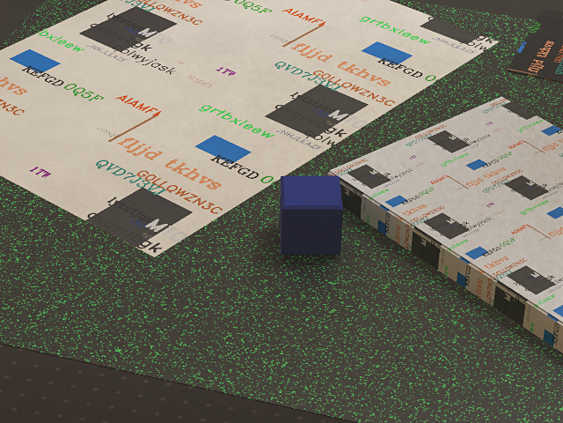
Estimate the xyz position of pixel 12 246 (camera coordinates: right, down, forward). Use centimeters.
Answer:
(-13.0, 1.7, 79.7)

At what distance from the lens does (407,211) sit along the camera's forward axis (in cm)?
80.2

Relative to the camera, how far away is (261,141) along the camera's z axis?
882 millimetres

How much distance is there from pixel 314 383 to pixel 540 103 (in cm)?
28.0

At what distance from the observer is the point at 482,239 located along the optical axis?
78.4 centimetres

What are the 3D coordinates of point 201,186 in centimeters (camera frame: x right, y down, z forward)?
(-4.1, -1.3, 84.4)

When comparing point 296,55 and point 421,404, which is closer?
point 421,404

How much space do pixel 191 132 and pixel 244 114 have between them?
35mm

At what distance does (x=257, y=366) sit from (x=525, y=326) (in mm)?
125

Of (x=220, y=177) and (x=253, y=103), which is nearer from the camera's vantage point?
(x=220, y=177)

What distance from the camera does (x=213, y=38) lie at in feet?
3.21

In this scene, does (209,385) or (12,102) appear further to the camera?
(12,102)

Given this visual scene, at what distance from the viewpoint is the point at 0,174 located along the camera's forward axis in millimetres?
849

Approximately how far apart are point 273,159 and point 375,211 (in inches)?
3.13

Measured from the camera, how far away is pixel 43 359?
1859 mm

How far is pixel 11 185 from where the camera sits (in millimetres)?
841

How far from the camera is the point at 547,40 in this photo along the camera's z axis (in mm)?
985
